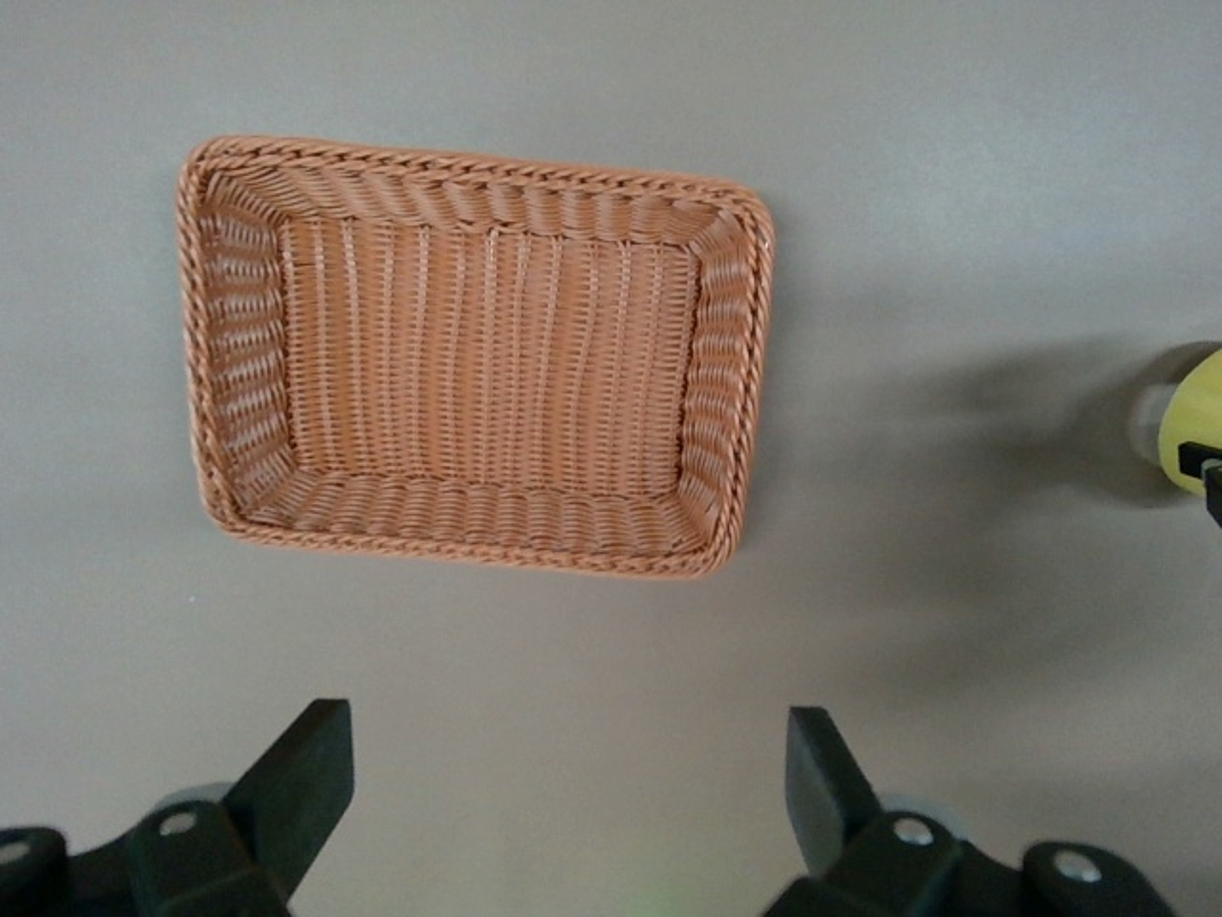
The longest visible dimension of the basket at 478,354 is 13.6 inches.
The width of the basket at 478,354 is 9.6 inches.
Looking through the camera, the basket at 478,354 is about 19.7 inches away.
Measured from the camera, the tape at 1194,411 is 18.5 inches away.
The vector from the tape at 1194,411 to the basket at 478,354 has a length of 18.3 inches.
